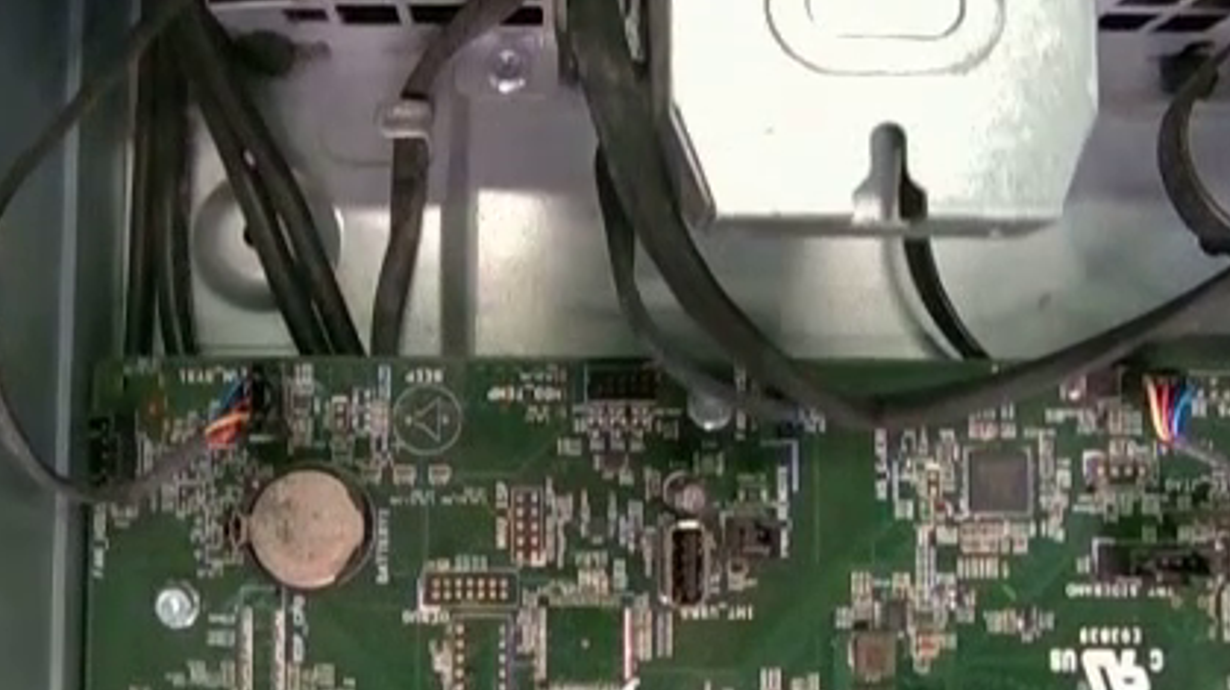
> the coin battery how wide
From the image, the width of the coin battery is estimated at 0.022 meters.
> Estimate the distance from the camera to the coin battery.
From the lens, the coin battery is about 0.201 meters away.
